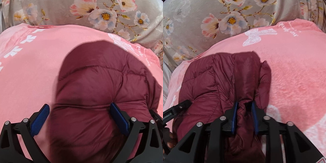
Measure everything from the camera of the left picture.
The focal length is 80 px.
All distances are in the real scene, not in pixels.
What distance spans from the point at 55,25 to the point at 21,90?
1.912 ft

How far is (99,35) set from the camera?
1.448ft

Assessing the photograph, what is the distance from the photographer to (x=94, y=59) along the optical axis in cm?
11.3

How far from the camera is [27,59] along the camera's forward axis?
0.776ft

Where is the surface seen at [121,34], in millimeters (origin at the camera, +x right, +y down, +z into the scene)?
(345, -397, 505)

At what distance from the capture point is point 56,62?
0.242 m

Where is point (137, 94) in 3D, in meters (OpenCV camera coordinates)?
(0.106, 0.025, 0.118)

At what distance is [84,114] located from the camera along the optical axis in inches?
3.84

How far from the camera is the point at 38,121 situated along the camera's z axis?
7.3 centimetres

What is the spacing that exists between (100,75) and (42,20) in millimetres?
671

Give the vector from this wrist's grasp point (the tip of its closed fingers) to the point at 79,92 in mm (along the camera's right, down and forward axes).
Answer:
(2, -19, -29)

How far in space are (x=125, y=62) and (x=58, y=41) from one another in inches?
13.22

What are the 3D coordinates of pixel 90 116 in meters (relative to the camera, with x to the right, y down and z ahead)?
(0.012, 0.047, 0.097)

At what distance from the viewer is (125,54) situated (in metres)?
0.141

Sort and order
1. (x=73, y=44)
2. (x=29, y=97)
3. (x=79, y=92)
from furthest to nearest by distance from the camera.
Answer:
(x=73, y=44) → (x=29, y=97) → (x=79, y=92)

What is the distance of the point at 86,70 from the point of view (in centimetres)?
10.7

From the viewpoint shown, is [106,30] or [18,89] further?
[106,30]

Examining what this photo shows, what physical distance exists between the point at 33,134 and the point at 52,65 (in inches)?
8.17

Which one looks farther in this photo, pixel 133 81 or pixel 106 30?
pixel 106 30

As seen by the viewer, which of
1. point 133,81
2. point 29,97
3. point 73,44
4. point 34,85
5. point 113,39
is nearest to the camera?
point 133,81

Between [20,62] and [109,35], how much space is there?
60.3cm

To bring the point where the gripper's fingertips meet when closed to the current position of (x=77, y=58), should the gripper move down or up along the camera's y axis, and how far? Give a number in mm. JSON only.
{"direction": "up", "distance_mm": 73}

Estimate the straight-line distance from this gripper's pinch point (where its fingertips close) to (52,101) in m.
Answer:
0.062

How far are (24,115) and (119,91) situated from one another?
0.192m

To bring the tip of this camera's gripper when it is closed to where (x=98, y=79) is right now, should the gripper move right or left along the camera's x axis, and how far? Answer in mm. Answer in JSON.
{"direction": "right", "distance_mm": 29}

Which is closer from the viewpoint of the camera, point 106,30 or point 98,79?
point 98,79

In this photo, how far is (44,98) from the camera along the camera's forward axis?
154 millimetres
